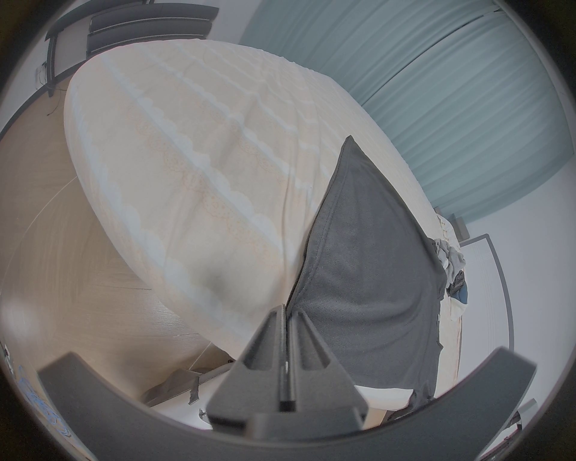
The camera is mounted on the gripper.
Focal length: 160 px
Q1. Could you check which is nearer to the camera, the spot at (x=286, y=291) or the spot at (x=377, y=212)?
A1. The spot at (x=286, y=291).

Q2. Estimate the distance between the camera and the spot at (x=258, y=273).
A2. 11.9 centimetres.

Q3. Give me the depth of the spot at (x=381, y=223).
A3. 25.1 centimetres.

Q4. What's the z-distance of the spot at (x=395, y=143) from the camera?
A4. 115.9 centimetres.

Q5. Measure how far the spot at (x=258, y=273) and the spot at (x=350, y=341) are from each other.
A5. 11.7 centimetres.

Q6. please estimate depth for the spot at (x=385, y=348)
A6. 15.2 centimetres.

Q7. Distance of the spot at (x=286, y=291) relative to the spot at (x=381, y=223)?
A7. 21.9 centimetres.

